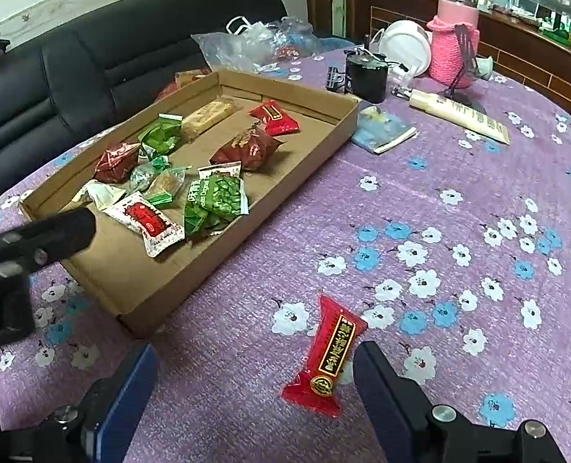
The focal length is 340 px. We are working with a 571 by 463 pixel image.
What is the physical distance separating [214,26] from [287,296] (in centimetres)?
125.5

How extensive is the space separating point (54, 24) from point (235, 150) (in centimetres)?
124.4

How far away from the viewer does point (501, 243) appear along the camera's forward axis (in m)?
0.253

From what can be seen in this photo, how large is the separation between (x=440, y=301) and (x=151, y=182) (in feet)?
0.861

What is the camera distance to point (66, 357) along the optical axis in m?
0.184

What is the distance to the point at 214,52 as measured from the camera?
965 millimetres

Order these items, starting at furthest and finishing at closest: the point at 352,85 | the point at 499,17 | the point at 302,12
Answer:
the point at 302,12 → the point at 499,17 → the point at 352,85

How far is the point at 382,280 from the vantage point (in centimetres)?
23.1

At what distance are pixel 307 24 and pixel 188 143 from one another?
1.041 meters

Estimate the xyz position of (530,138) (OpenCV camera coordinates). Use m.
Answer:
(0.345, -0.135, 0.372)

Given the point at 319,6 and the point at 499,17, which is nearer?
the point at 499,17

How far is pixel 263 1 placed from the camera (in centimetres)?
122.4

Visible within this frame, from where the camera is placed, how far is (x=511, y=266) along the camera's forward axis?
23.7 centimetres

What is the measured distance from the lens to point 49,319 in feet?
0.667

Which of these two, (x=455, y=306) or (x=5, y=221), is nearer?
(x=455, y=306)

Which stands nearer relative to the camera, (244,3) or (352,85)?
(352,85)

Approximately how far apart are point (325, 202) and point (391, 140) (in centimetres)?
12.6

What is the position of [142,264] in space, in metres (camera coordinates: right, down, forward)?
(-0.108, 0.024, 0.241)

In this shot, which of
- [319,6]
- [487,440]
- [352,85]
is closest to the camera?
[487,440]

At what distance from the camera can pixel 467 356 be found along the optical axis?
0.190m

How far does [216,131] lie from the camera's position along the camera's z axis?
35.9 cm

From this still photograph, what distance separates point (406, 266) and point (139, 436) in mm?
210

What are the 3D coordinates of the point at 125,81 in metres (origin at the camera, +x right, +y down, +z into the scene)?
(-0.531, -0.525, 0.988)
